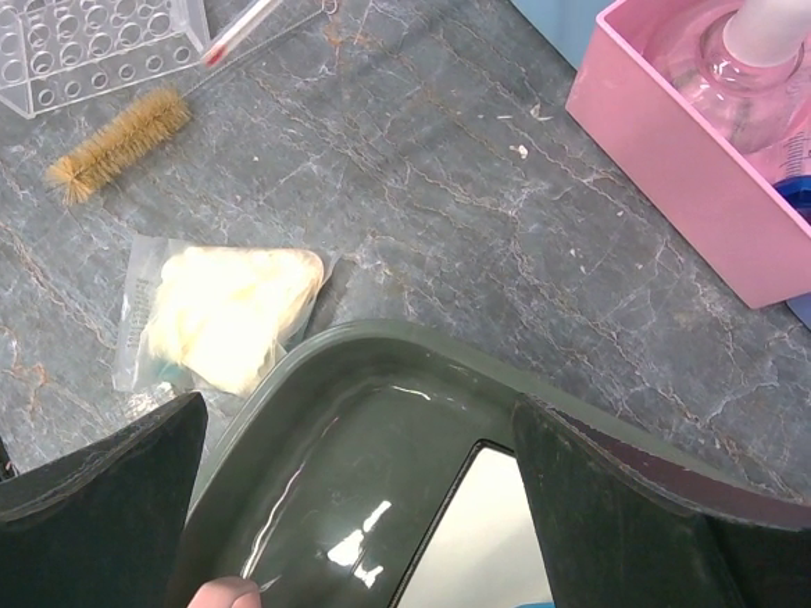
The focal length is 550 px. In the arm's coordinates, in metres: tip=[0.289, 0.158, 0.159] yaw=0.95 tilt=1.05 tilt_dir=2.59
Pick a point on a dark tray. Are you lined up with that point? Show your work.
Dark tray: at (338, 374)
Where the gripper would land if lowered straight down: (393, 422)
Gap right in the picture ≈ -0.027 m
Gap up in the picture ≈ 0.024 m
Picture right, in the arm's axes = (cos(yaw), sin(yaw)) = (cos(0.95), sin(0.95)) = (0.582, 0.813)
Picture up, in the arm's axes = (-sin(yaw), cos(yaw)) = (-0.813, 0.582)
Move = gap right × picture right + gap up × picture up = -0.027 × (0.582, 0.813) + 0.024 × (-0.813, 0.582) = (-0.035, -0.008) m
New position = tip + move = (0.289, 0.158) + (-0.035, -0.008) = (0.254, 0.150) m
Length of the move = √((-0.035)² + (-0.008)²) = 0.036 m
Lined up (within 0.02 m)? 0.036 ≥ 0.02, so no
